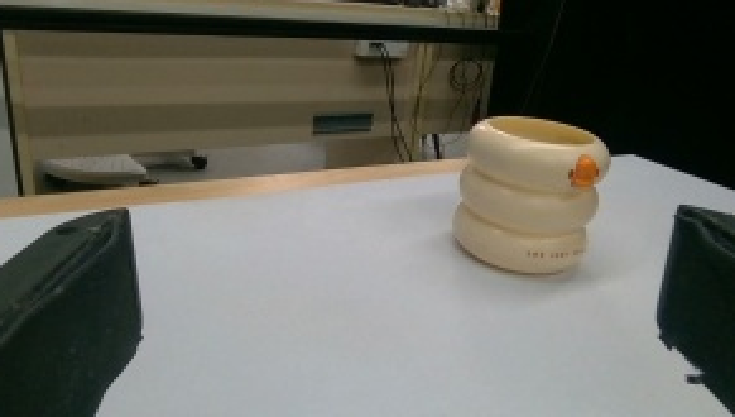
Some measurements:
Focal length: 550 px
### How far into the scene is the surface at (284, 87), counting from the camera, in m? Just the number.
1.58

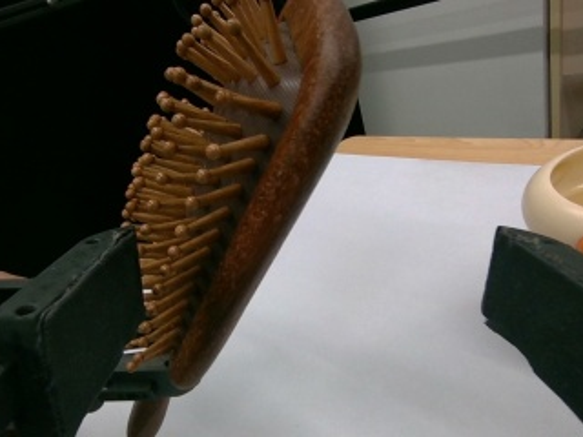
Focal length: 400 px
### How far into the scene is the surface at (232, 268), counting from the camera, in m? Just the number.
0.10

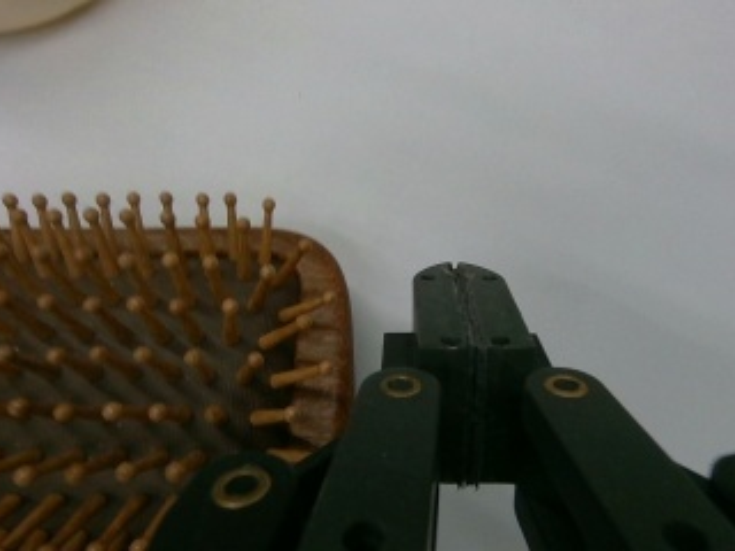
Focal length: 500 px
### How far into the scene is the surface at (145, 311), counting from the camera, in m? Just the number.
0.10

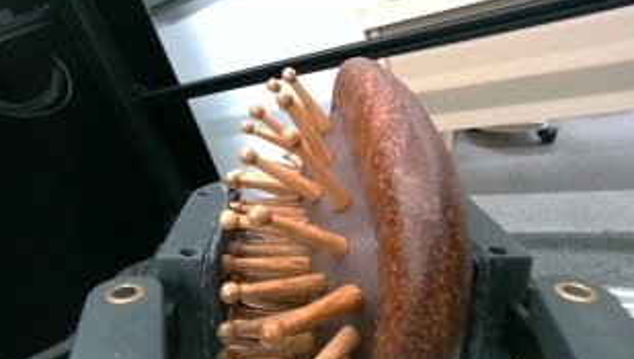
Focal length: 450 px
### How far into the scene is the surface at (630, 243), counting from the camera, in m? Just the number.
1.20

